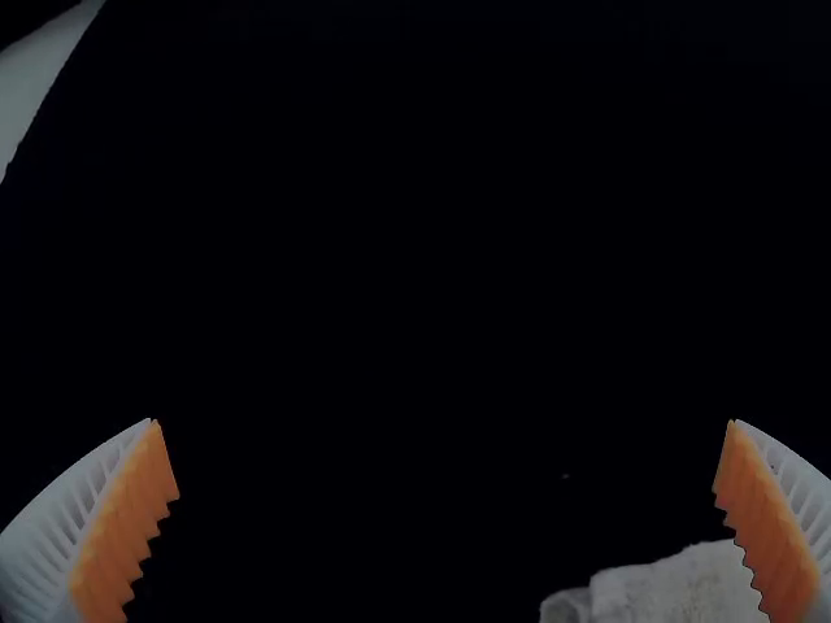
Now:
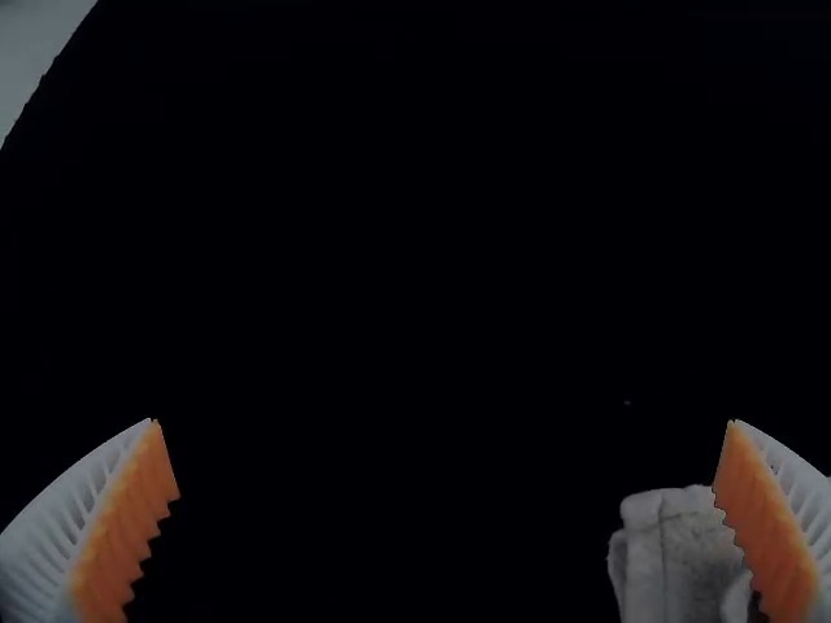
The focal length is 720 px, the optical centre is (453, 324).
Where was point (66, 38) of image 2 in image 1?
[29, 120]
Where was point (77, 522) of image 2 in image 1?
on the gripper
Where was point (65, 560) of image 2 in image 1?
on the gripper
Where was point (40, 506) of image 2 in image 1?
on the gripper
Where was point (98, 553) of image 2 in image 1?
on the gripper
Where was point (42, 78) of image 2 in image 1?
[7, 167]
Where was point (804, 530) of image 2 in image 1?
on the gripper
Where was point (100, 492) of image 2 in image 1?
on the gripper
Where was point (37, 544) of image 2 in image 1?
on the gripper
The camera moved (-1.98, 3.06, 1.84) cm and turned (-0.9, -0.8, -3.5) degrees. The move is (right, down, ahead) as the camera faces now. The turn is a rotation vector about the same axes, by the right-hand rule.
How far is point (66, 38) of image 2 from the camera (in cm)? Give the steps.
Same point in image 1: (29, 120)
Lens distortion: too large to triangulate
Estimated depth ≈ 41.0 cm
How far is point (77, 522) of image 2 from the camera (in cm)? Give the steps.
Same point in image 1: it moves with the camera, so can't triangulate
Estimated depth ≈ 9.1 cm
